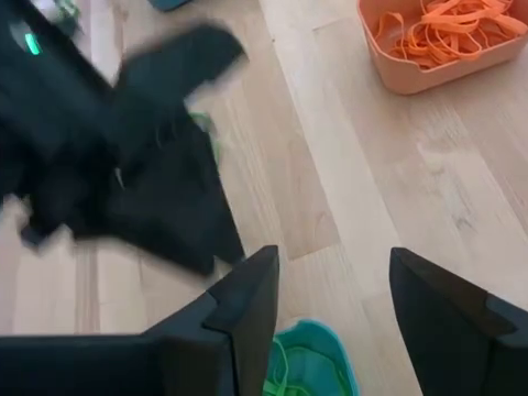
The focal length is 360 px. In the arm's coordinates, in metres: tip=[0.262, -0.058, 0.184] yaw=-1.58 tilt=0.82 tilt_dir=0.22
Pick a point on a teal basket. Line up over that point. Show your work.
Teal basket: pixel (310, 372)
Where the gripper would land: (375, 323)
Error right in the picture ≈ -0.051 m
Error up in the picture ≈ -0.034 m
Picture right, in the arm's axes = (cos(yaw), sin(yaw)) = (cos(-1.58), sin(-1.58)) = (-0.009, -1.000)
Picture up, in the arm's axes = (-sin(yaw), cos(yaw)) = (1.000, -0.009)
Move = error right × picture right + error up × picture up = -0.051 × (-0.009, -1.000) + (-0.034) × (1.000, -0.009) = (-0.034, 0.051) m
New position = tip + move = (0.262, -0.058) + (-0.034, 0.051) = (0.228, -0.007) m
Distance to move = √((-0.034)² + 0.051²) = 0.061 m
Already lined up (within 0.02 m)? 0.061 ≥ 0.02, so no
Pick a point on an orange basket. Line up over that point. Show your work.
Orange basket: pixel (406, 78)
Where the gripper would land: (375, 323)
Error right in the picture ≈ 0.045 m
Error up in the picture ≈ 0.200 m
Picture right, in the arm's axes = (cos(yaw), sin(yaw)) = (cos(-1.58), sin(-1.58)) = (-0.009, -1.000)
Picture up, in the arm's axes = (-sin(yaw), cos(yaw)) = (1.000, -0.009)
Move = error right × picture right + error up × picture up = 0.045 × (-0.009, -1.000) + 0.200 × (1.000, -0.009) = (0.200, -0.047) m
New position = tip + move = (0.262, -0.058) + (0.200, -0.047) = (0.462, -0.105) m
Distance to move = √(0.200² + (-0.047)²) = 0.205 m
Already lined up (within 0.02 m)? 0.205 ≥ 0.02, so no
